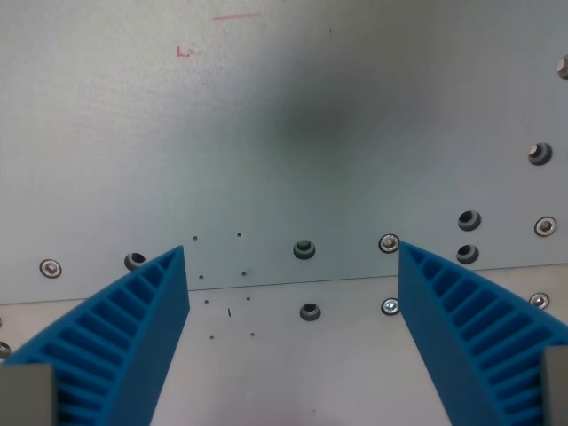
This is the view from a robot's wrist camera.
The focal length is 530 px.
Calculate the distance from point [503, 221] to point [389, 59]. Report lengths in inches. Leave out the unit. 6.6
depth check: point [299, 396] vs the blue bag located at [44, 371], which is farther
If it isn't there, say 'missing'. missing
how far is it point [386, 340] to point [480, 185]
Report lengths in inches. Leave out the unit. 6.4
